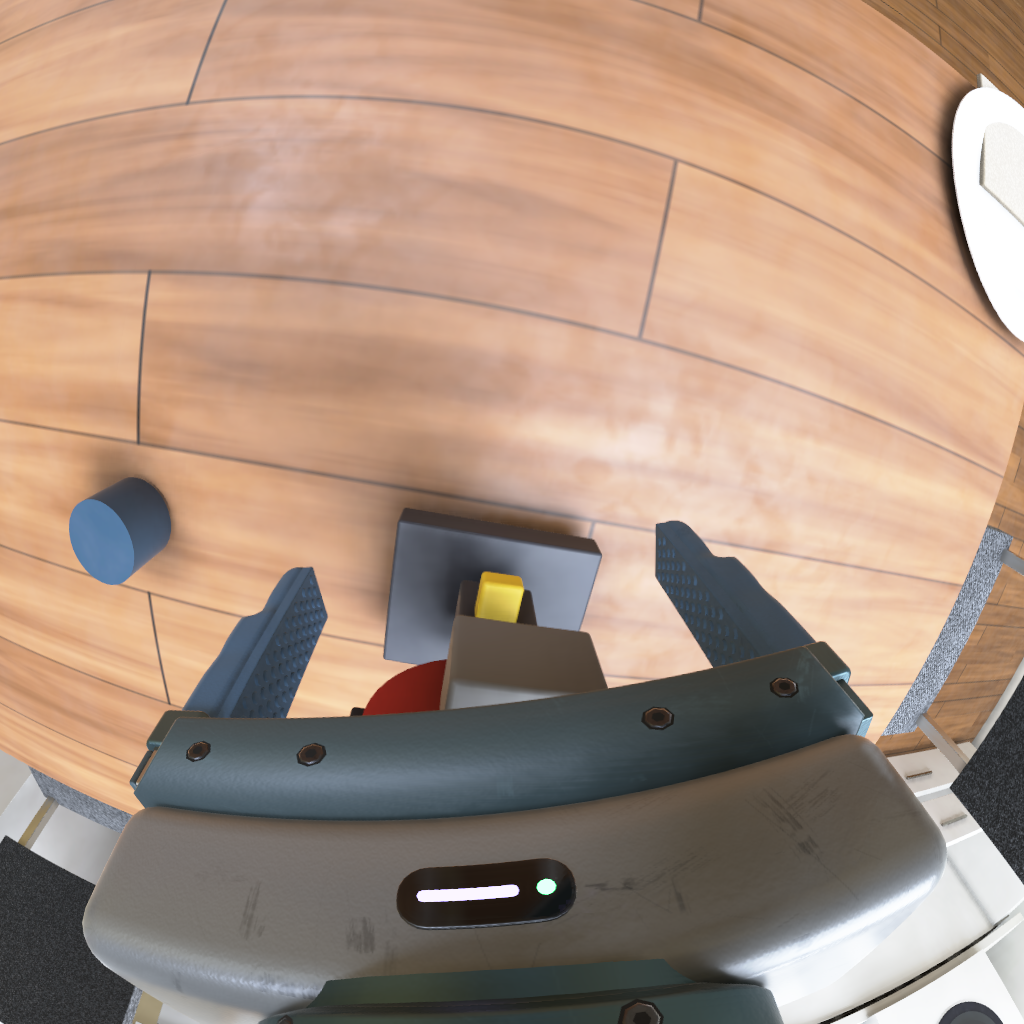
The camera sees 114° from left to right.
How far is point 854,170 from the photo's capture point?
23.0cm

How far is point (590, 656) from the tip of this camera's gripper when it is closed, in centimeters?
4.2

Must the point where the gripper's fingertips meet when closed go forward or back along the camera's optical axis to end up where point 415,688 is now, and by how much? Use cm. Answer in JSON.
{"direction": "forward", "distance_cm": 3.4}

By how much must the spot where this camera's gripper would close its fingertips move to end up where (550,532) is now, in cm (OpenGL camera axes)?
(3.0, 0.8, -12.4)

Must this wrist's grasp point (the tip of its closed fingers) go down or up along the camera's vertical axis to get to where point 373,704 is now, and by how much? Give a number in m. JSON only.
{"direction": "down", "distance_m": 0.054}

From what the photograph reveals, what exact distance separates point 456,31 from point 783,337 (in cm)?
26.5

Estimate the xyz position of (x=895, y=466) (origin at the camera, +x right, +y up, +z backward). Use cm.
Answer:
(28.1, 3.3, -30.3)

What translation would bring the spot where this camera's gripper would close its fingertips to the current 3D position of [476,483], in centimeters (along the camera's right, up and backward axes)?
(-1.2, 3.6, -12.9)

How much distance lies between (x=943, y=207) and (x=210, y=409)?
525 millimetres

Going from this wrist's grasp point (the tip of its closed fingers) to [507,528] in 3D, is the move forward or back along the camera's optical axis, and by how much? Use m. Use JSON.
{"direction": "forward", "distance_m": 0.116}

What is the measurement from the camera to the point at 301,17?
0.18 m

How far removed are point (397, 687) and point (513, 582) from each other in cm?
6.6

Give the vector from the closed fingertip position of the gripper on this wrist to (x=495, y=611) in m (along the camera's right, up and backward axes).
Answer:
(0.001, -0.023, -0.055)

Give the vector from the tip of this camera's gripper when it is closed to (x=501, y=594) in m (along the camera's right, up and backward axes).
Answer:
(0.004, -0.015, -0.052)

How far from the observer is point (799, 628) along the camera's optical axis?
98 mm

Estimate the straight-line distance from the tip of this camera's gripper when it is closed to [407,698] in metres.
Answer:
0.07

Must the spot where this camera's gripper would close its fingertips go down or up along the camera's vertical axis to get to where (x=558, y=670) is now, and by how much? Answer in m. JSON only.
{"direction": "down", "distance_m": 0.025}

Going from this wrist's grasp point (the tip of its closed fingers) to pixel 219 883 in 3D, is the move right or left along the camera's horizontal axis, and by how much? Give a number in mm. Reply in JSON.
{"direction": "left", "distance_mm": 27}

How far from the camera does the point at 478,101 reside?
216 mm

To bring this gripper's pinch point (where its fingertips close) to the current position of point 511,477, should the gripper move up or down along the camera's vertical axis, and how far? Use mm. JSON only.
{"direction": "up", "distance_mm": 39}
